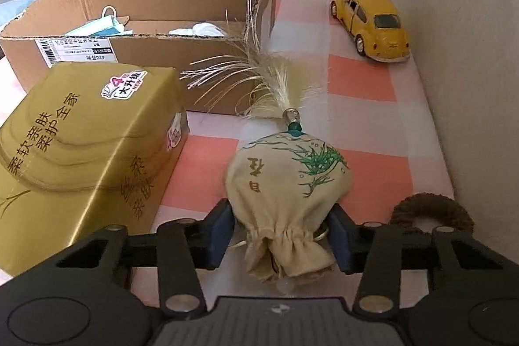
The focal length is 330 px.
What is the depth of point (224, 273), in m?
0.147
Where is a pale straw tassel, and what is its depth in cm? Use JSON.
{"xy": [248, 73], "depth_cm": 20.0}
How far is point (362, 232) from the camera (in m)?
0.102
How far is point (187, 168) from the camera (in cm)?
19.5
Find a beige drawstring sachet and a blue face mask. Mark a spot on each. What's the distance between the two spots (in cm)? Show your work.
Beige drawstring sachet: at (287, 187), depth ≈ 13.2 cm
Blue face mask: at (103, 25), depth ≈ 23.1 cm
Difference in the image plane ≈ 18.6 cm
Depth difference = 23.1 − 13.2 = 9.9 cm
Distance = √(difference in the image plane² + depth difference²) = √(18.6² + 9.9²) = 21.1 cm
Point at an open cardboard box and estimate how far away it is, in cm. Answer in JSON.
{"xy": [138, 51], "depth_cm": 19.0}
